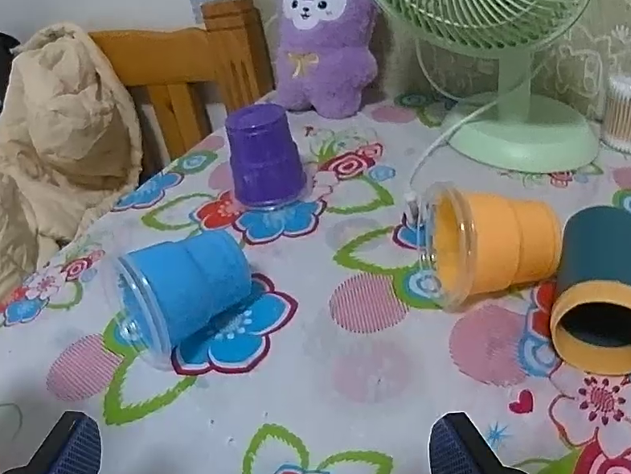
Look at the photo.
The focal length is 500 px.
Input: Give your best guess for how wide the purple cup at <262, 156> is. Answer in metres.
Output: approximately 0.058 m
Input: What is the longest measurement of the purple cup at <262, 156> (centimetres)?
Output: approximately 9.2 cm
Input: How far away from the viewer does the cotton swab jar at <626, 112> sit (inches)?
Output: approximately 15.2 in
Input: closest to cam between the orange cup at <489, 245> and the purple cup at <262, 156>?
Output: the orange cup
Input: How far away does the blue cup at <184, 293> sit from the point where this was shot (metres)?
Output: approximately 0.291 m
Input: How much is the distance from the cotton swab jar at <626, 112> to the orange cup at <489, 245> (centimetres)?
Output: approximately 31.6 cm
